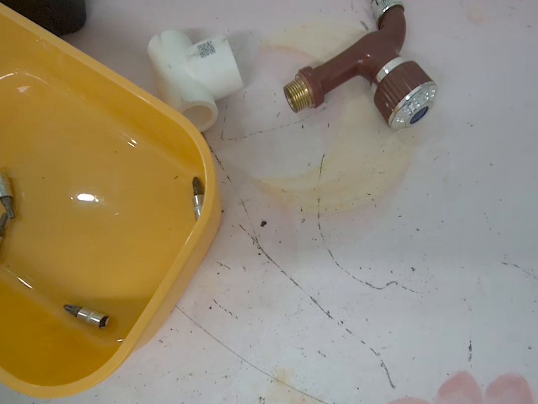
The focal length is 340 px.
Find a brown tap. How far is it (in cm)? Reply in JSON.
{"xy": [403, 85], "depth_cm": 22.7}
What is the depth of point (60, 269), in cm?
24.8
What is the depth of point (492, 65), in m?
0.266
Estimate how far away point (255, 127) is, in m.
0.264
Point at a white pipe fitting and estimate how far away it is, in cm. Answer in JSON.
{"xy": [198, 75], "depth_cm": 23.4}
